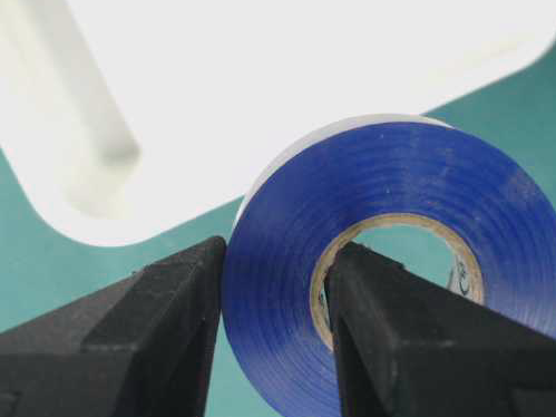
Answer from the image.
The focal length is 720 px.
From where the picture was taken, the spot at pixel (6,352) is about 3.4 in away.
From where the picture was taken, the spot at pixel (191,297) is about 4.8 in away.
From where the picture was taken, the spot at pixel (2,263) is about 11.9 in away.
